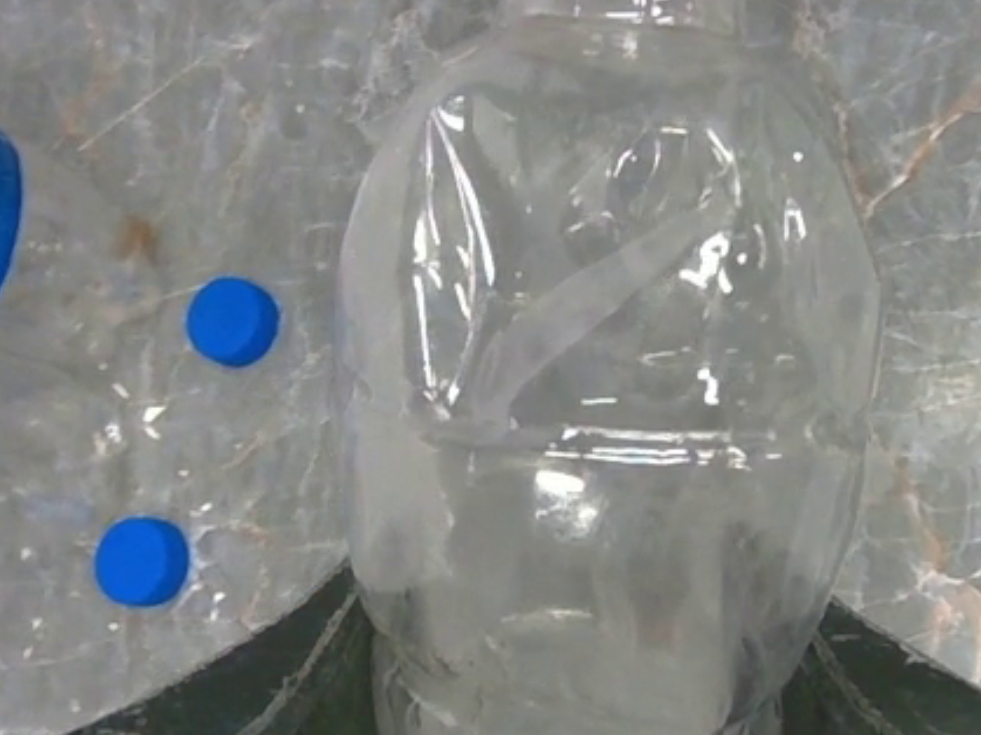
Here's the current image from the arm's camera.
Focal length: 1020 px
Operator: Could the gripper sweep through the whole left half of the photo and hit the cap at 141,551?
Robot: yes
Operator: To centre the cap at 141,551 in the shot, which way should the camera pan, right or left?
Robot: left
